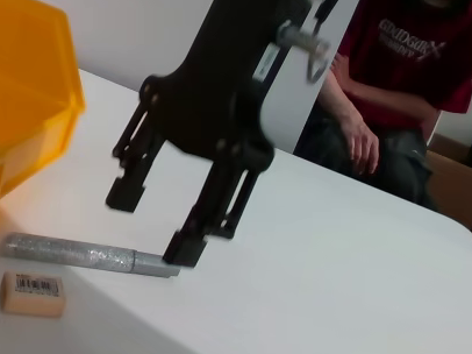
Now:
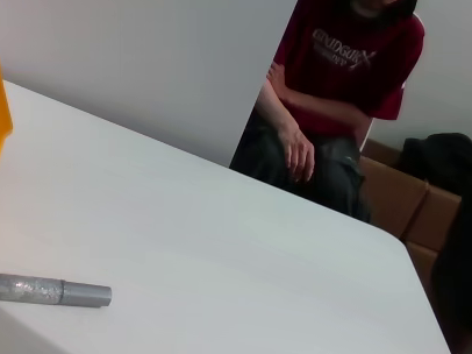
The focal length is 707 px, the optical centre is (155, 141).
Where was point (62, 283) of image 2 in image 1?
[133, 253]
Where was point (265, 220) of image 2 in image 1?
[330, 204]
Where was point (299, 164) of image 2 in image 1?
[363, 157]
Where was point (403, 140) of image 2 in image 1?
out of view
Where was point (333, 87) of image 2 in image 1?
[399, 79]
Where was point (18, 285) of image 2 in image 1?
[92, 253]
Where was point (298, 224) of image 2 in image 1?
[363, 209]
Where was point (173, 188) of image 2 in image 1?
hidden
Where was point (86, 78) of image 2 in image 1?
[153, 64]
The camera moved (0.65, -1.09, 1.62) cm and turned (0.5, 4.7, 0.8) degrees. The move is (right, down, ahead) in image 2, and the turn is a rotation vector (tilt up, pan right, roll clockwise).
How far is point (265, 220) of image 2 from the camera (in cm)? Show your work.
Same point in image 1: (330, 204)
Lens distortion: small
Corrected for the turn = (330, 204) rotated by (-0.5, -4.7, -0.8) degrees = (271, 207)
Disparity in y = 207 - 220 = -13 px
Pixels from centre = 207 - 141 = 66 px
Depth = (focal length × move down - pixels from centre × move ahead) / disparity = (707 × (-1.09) - 66 × 1.62) / (-13) = (-770.63 - 106.92) / (-13) = -877.55 / (-13) = 67.5 cm
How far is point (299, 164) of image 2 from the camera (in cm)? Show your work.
Same point in image 1: (363, 157)
Lens distortion: small
Corrected for the turn = (363, 157) rotated by (-0.5, -4.7, -0.8) degrees = (302, 160)
Disparity in y = 160 - 164 = -4 px, too small to triangulate
Estimated depth ≈ 167.0 cm
